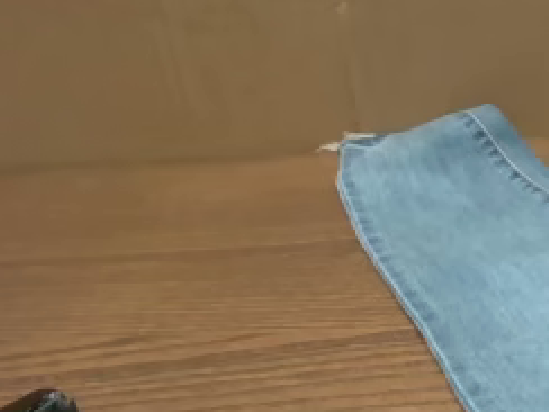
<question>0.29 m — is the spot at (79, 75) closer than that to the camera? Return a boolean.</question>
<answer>False</answer>
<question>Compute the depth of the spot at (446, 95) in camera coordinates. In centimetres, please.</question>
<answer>~59.7 cm</answer>
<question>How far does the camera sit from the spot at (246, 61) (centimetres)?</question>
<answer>~63.0 cm</answer>
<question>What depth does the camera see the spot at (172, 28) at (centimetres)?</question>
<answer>~63.3 cm</answer>
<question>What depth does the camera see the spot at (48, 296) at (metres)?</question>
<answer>~0.527 m</answer>
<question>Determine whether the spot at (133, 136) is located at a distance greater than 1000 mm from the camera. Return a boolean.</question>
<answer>False</answer>
